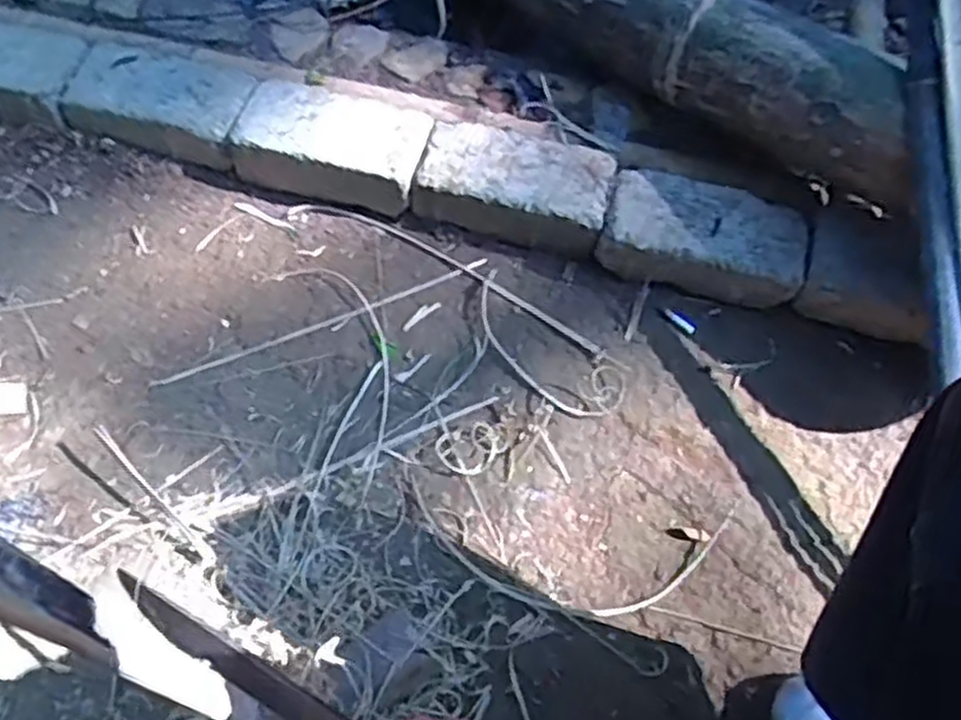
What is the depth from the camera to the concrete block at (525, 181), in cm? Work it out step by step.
Edges: (420, 166), (608, 209)
Real span across the line of sight ≈ 21.5 cm
Span in pixels = √((608 - 420)² + (209 - 166)²) = 193 px
Focal length ≈ 790 px
Distance from the camera = focal length · real span / span in pixels = 790 · 21.5 / 193 = 88.0 cm
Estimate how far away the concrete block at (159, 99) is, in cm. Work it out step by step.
Edges: (76, 74), (234, 124)
Real span across the line of sight ≈ 19.7 cm
Span in pixels = √((234 - 76)² + (124 - 74)²) = 166 px
Distance from the camera = focal length · real span / span in pixels = 790 · 19.7 / 166 = 93.8 cm
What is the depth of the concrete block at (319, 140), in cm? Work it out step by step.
Edges: (235, 123), (416, 169)
Real span across the line of sight ≈ 21.5 cm
Span in pixels = √((416 - 235)² + (169 - 123)²) = 187 px
Distance from the camera = focal length · real span / span in pixels = 790 · 21.5 / 187 = 90.8 cm
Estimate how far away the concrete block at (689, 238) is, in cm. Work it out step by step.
Edges: (606, 216), (805, 264)
Real span across the line of sight ≈ 22.2 cm
Span in pixels = √((805 - 606)² + (264 - 216)²) = 205 px
Distance from the camera = focal length · real span / span in pixels = 790 · 22.2 / 205 = 85.6 cm
